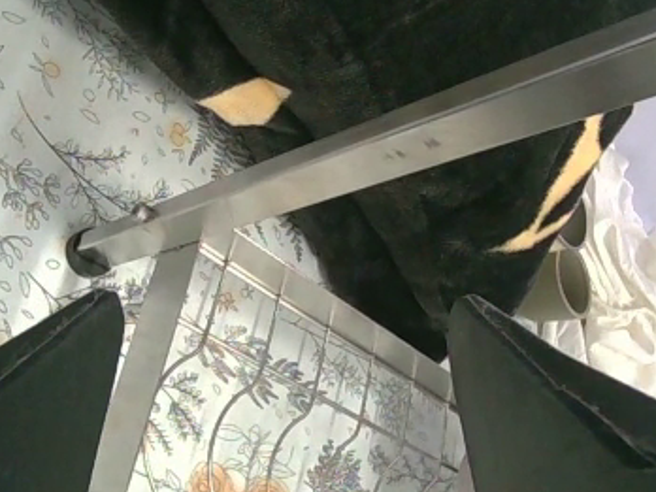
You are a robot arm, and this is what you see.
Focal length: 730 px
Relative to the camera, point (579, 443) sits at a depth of 8 cm.
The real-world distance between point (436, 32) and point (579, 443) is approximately 27 cm.
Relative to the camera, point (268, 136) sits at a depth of 40 cm.
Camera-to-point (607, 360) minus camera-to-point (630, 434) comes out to 62 cm.
